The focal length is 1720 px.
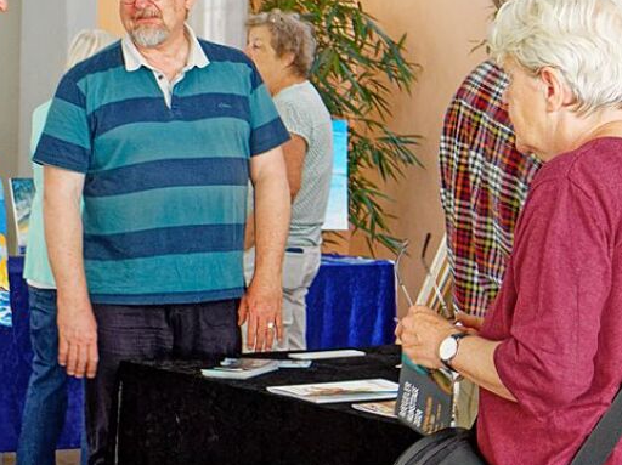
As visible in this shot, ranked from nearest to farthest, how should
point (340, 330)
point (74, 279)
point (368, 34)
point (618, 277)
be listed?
point (618, 277)
point (74, 279)
point (340, 330)
point (368, 34)

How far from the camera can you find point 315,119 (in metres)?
5.59

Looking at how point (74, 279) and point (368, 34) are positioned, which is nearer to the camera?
point (74, 279)

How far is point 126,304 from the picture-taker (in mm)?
3932

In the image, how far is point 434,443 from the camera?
87.9 inches

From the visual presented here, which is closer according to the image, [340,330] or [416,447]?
[416,447]

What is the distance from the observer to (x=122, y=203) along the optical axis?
155 inches

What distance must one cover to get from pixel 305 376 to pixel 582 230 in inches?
69.8

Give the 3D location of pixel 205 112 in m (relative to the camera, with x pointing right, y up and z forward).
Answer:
(-0.24, 0.28, 4.02)

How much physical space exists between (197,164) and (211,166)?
39 millimetres

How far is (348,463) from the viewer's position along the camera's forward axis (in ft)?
10.5

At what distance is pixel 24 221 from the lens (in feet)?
20.1

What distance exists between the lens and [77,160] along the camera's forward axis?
3.90m

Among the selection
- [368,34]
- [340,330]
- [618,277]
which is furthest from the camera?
[368,34]

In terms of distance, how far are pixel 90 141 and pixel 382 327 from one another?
294cm

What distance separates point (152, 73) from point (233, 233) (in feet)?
1.37

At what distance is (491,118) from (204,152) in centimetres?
142

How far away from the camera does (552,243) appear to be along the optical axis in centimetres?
198

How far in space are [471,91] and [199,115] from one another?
4.46 feet

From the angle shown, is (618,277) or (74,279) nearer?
(618,277)

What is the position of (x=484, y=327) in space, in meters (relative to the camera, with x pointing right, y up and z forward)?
(0.22, -0.12, 2.20)

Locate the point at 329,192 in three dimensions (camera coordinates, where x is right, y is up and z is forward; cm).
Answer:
(7, 14, 605)

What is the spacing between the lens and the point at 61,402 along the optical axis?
547 cm
